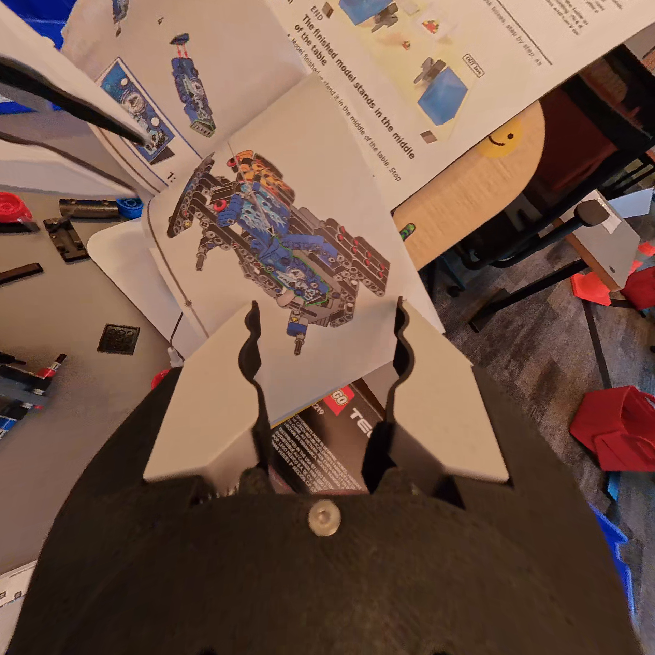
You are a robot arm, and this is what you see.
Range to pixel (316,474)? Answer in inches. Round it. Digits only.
6
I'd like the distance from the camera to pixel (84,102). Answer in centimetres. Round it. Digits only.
11
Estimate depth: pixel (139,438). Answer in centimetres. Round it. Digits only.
7
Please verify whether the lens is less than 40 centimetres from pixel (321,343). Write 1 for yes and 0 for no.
1
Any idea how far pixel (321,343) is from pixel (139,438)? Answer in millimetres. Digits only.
96
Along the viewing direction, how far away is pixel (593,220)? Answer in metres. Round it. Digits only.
0.95
